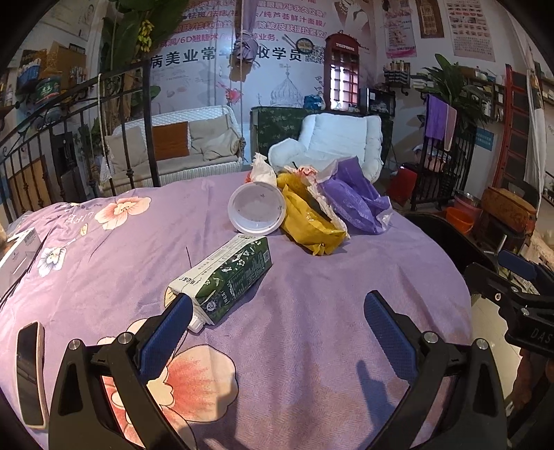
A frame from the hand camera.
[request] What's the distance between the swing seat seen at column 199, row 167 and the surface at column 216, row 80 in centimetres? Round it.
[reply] The vector from the swing seat seen at column 199, row 167 to the surface at column 216, row 80 has a length of 153 centimetres.
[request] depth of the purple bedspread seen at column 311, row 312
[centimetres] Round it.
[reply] Looking through the camera, the purple bedspread seen at column 311, row 312 is about 21 centimetres away.
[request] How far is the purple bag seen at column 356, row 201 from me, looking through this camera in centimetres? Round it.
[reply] The purple bag seen at column 356, row 201 is at a depth of 34 centimetres.
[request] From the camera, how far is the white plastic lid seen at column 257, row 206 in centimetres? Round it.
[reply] The estimated depth of the white plastic lid seen at column 257, row 206 from the camera is 36 centimetres.
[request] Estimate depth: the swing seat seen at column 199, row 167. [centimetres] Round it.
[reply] In this image, the depth of the swing seat seen at column 199, row 167 is roughly 131 centimetres.
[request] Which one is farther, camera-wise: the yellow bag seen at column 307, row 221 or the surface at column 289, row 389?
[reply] Given the yellow bag seen at column 307, row 221 and the surface at column 289, row 389, the farther one from the lens is the yellow bag seen at column 307, row 221.
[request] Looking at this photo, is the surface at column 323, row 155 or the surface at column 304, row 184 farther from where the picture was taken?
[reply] Between the surface at column 323, row 155 and the surface at column 304, row 184, the more distant from the lens is the surface at column 323, row 155.
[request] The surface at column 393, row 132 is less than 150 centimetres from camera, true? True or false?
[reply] false
